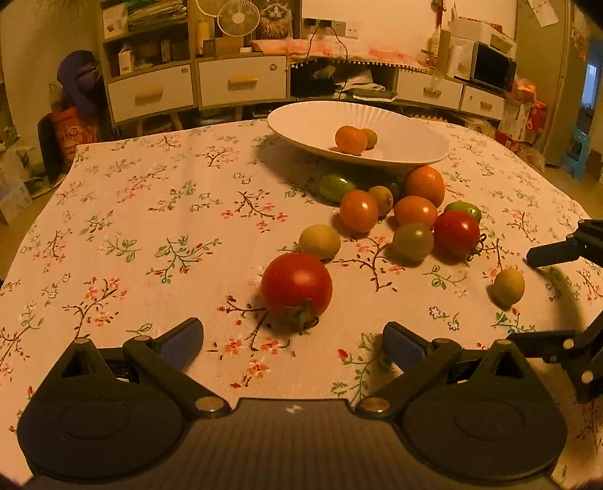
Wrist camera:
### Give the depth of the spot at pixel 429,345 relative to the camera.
9.4 cm

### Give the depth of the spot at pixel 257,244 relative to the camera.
20.0 cm

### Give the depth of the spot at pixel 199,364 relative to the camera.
13.4 cm

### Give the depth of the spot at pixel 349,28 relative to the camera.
108.4 cm

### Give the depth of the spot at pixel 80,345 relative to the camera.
6.8 cm

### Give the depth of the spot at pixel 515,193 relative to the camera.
27.0 cm

